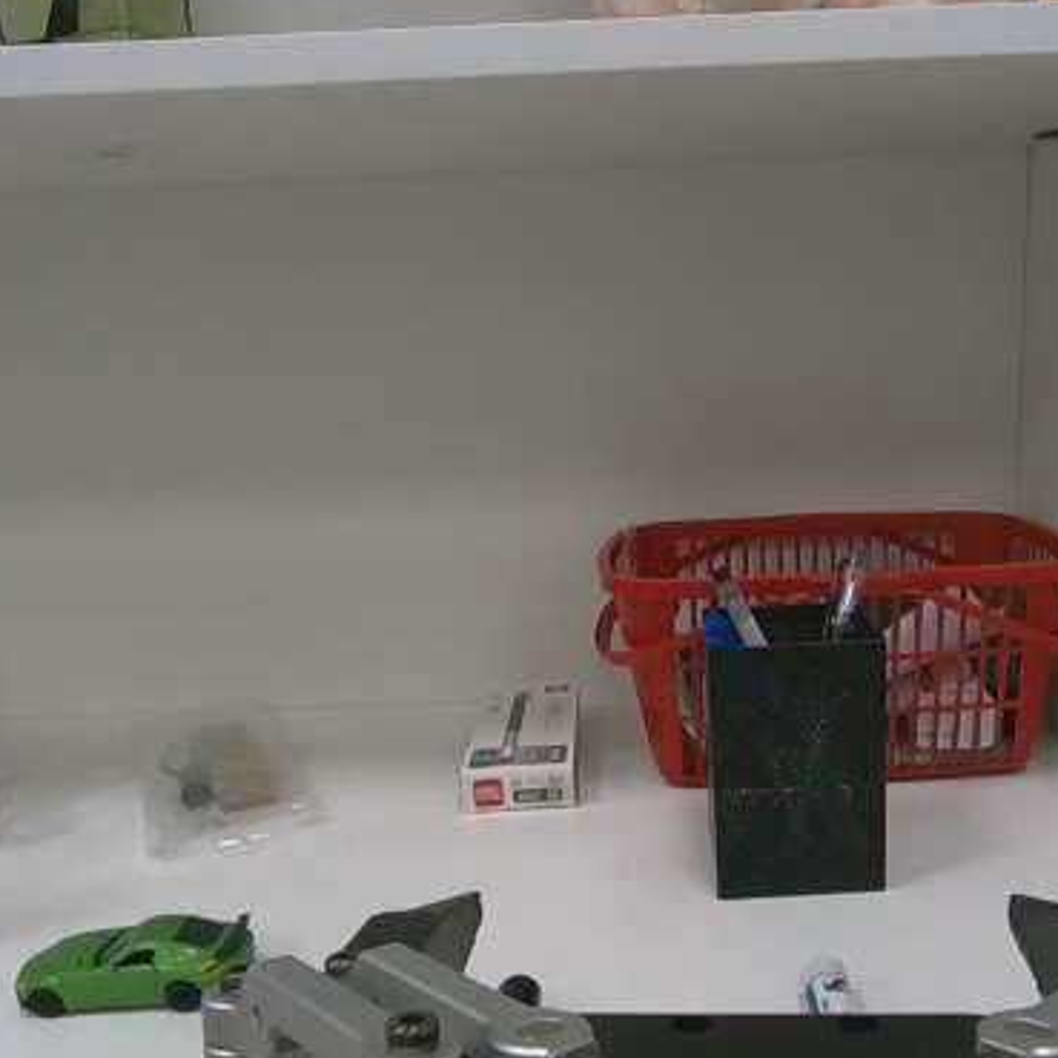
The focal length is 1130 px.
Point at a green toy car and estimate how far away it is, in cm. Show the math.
Location: (139, 964)
Opposite edges: (17, 970), (249, 959)
Size in the image = sqrt((249 - 17)^2 + (970 - 959)^2) = 232 px
Real size: about 8.6 cm
Depth = focal length * real size / size in the image = 1130 * 8.6 / 232 = 41.9 cm
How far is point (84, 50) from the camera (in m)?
0.420
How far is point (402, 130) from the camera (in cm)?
51.9
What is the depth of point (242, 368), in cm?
68.6
